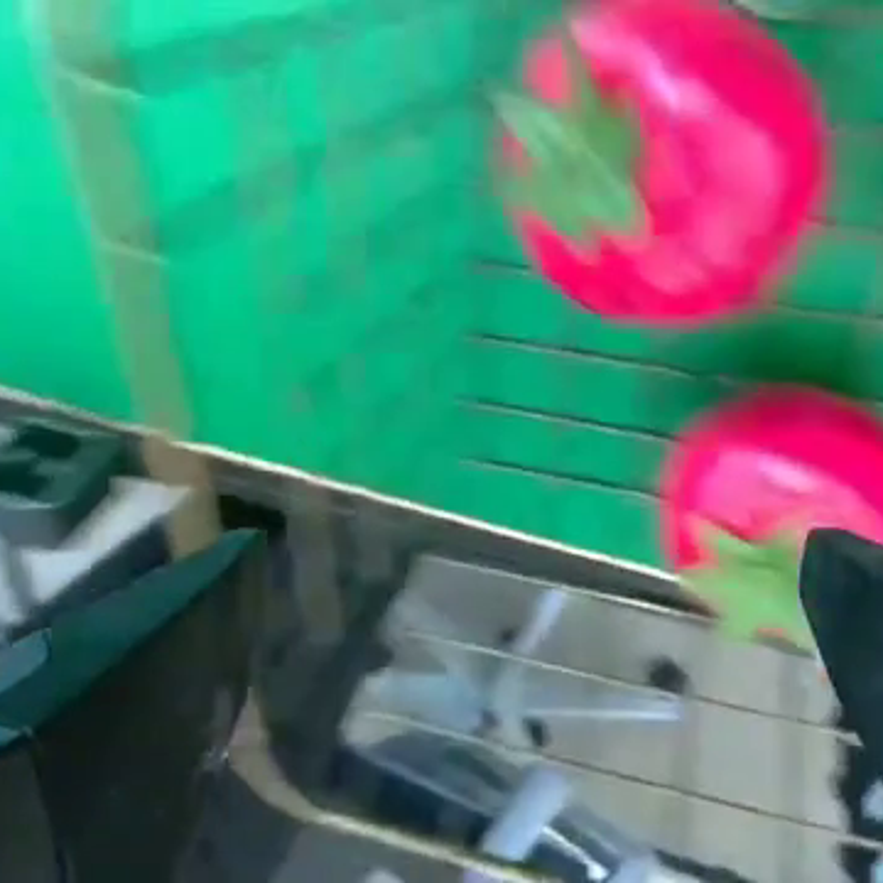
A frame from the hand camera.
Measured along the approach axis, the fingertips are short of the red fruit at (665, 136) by 8.7cm.
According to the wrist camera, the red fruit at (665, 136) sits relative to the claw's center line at 5.7cm up.
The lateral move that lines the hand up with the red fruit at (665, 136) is 2.9cm to the right.
